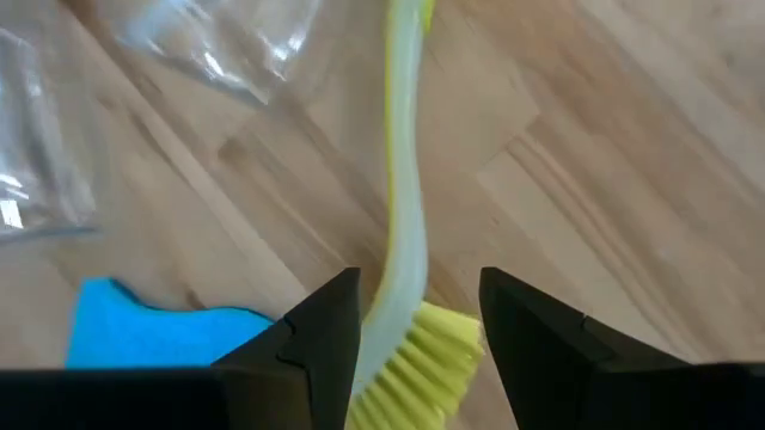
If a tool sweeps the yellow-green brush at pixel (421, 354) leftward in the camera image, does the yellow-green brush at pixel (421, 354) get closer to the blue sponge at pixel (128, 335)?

Yes

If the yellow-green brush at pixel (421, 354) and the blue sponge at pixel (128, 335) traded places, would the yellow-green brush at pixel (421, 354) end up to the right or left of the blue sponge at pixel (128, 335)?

Left

